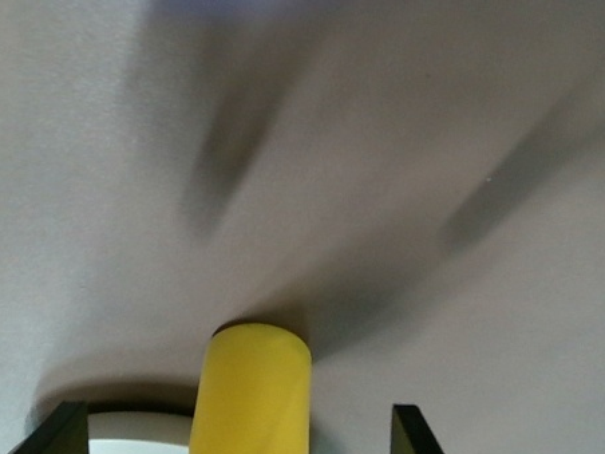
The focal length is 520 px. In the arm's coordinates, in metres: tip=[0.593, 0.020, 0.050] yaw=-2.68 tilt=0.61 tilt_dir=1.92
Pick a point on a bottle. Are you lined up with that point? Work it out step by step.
Bottle: at (245, 439)
Where the gripper would land if lowered vertically: (260, 287)
Error right in the image ~ -0.002 m
Error up in the image ~ -0.025 m
Image right, in the arm's axes = (cos(yaw), sin(yaw)) = (cos(-2.68), sin(-2.68)) = (-0.895, -0.445)
Image up, in the arm's axes = (-sin(yaw), cos(yaw)) = (0.445, -0.895)
Move = error right * image right + error up * image up = -0.002 * (-0.895, -0.445) + (-0.025) * (0.445, -0.895) = (-0.009, 0.023) m
New position = tip + move = (0.593, 0.020) + (-0.009, 0.023) = (0.584, 0.043) m
Distance to move = sqrt((-0.009)**2 + 0.023**2) = 0.025 m
Lined up (within 0.02 m)? 0.025 >= 0.02, so no
